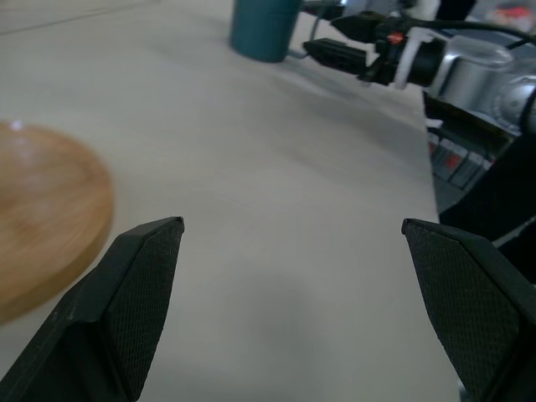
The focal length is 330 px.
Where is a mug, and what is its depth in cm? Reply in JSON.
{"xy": [263, 29], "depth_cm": 36.4}
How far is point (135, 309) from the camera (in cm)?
6.8
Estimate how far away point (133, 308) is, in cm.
6.7
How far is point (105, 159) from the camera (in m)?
0.20
